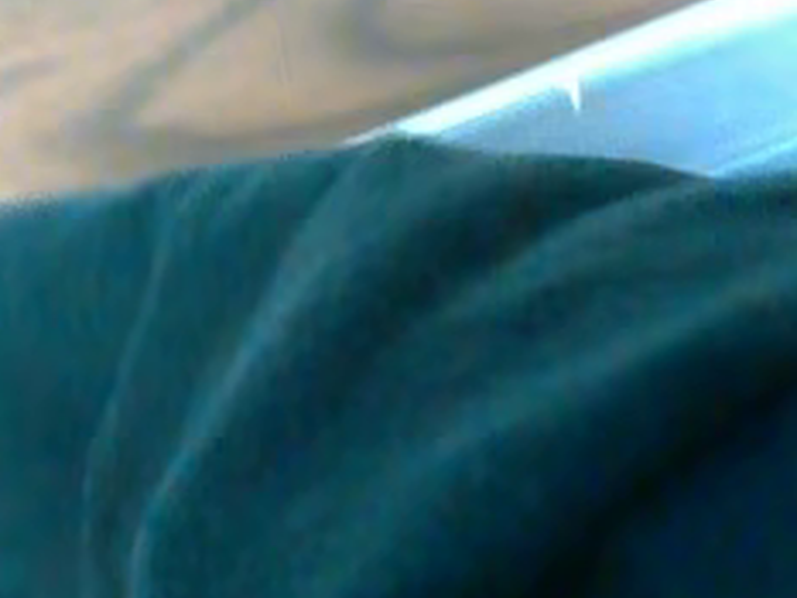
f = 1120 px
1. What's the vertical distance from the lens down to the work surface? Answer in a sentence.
It's 302 mm up.
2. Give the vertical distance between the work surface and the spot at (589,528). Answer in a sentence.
It's 202 mm up.
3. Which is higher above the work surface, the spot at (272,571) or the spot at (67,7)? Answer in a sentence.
It's the spot at (272,571).
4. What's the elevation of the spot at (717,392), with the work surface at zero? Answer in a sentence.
It's 201 mm up.
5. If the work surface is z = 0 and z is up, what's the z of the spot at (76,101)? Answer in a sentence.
It's 0 mm up.
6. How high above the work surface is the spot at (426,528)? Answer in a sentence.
It's 209 mm up.
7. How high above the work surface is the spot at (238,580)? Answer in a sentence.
Its height is 205 mm.
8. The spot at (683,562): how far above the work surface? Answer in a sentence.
Its height is 198 mm.
